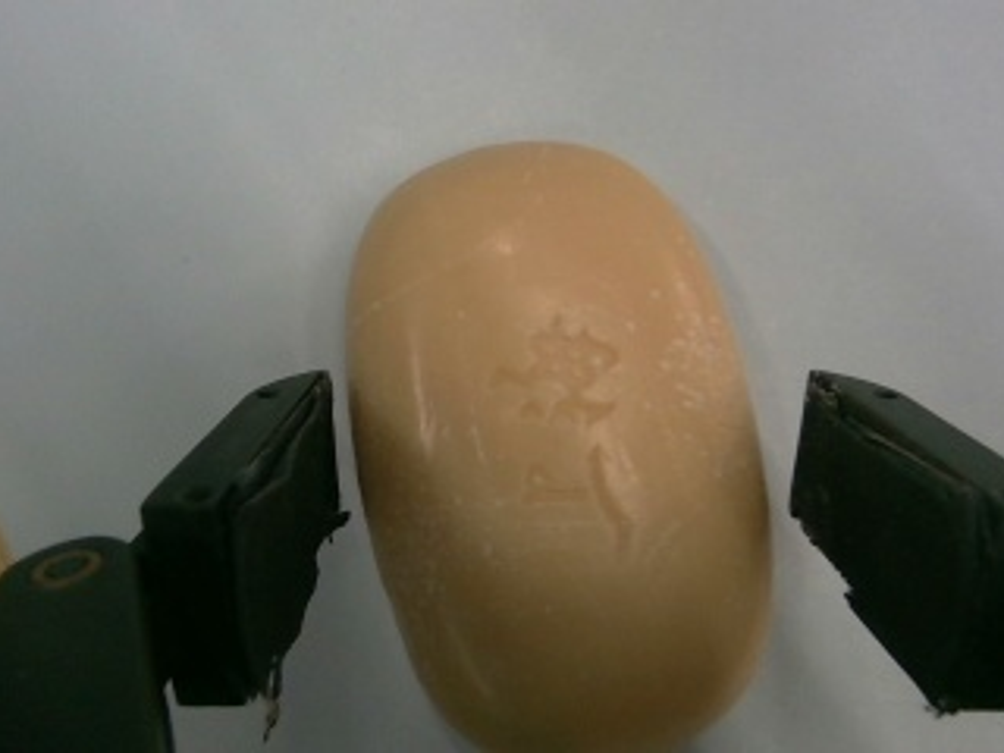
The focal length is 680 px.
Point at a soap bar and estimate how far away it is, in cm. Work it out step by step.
Pixel: (560, 465)
Opposite edges: (363, 483), (750, 419)
Size in the image = sqrt((750 - 363)^2 + (483 - 419)^2) = 392 px
Physical size: about 5.0 cm
Distance from the camera = focal length * physical size / size in the image = 680 * 5.0 / 392 = 8.7 cm
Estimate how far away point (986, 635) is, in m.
0.066
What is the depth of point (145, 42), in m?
0.123
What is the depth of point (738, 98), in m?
0.125
